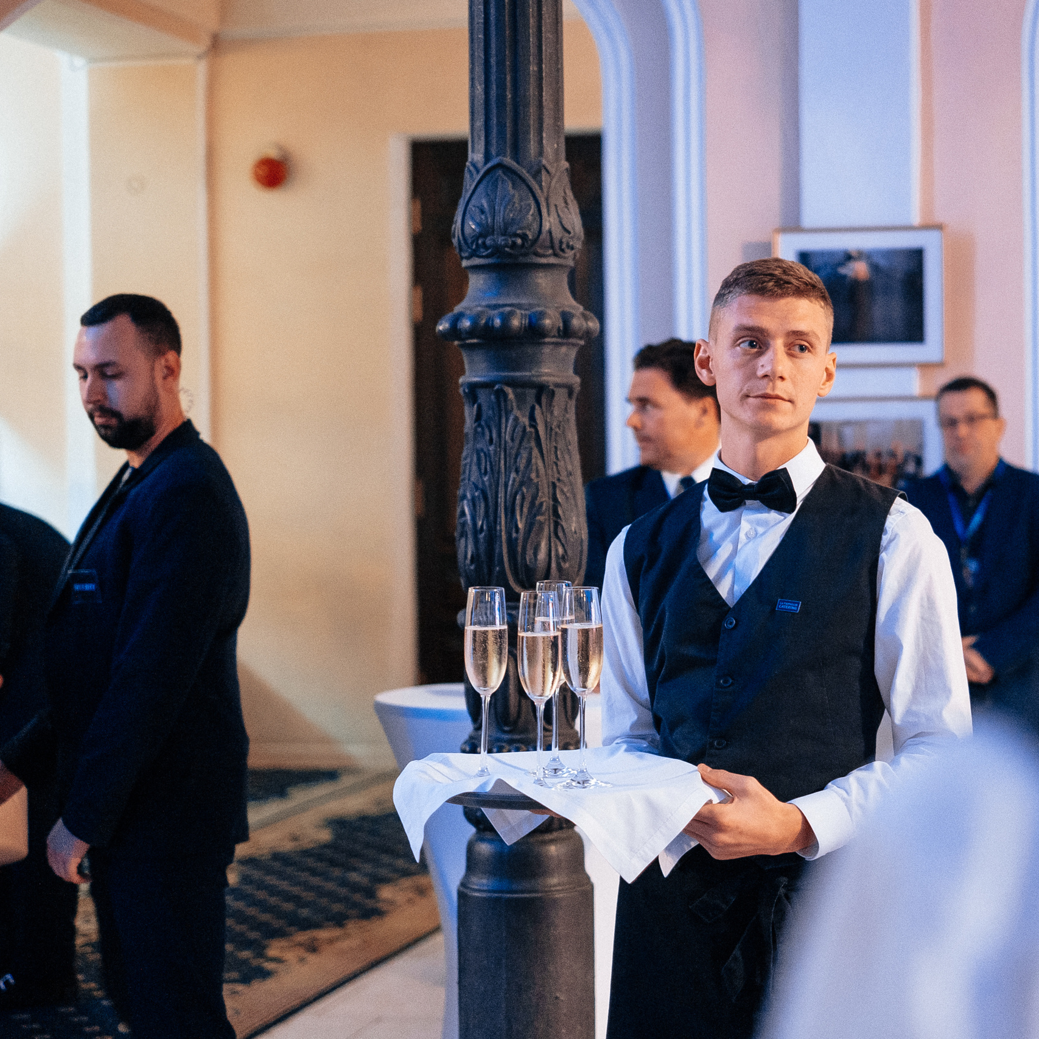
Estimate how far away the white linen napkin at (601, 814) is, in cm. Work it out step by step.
Endpoints: (396, 783), (690, 820)
Real size ≈ 34.7 cm
Size in pixels = sqrt((690 - 396)^2 + (820 - 783)^2) = 296 px
Focal length ≈ 2290 px
Distance from the camera = focal length * real size / size in pixels = 2290 * 34.7 / 296 = 268.5 cm
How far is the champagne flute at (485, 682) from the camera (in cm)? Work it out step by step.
Endpoints: (486, 587), (485, 776)
Real size ≈ 22.6 cm
Size in pixels = sqrt((486 - 485)^2 + (776 - 587)^2) = 189 px
Distance from the camera = focal length * real size / size in pixels = 2290 * 22.6 / 189 = 273.8 cm
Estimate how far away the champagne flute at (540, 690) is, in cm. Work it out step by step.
Endpoints: (537, 590), (545, 785)
Real size ≈ 22.7 cm
Size in pixels = sqrt((545 - 537)^2 + (785 - 590)^2) = 195 px
Distance from the camera = focal length * real size / size in pixels = 2290 * 22.7 / 195 = 266.6 cm
